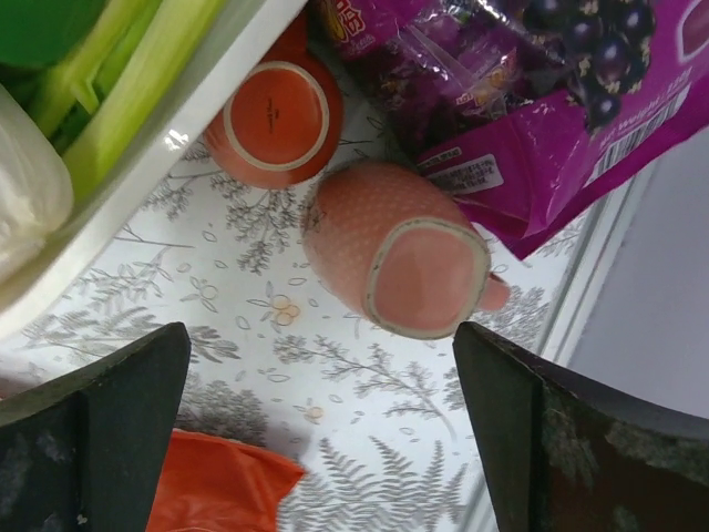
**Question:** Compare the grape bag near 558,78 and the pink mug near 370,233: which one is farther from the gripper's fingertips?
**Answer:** grape bag

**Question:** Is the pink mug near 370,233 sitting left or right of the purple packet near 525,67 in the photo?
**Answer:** left

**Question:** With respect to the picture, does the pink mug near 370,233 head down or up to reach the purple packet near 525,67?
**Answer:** up

